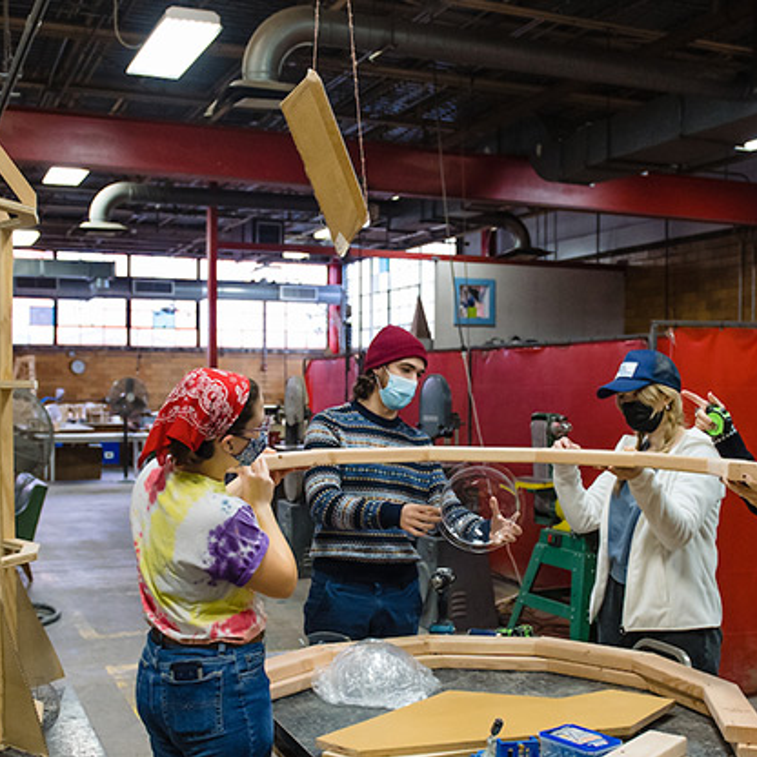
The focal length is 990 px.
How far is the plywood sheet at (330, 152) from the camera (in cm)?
209.6
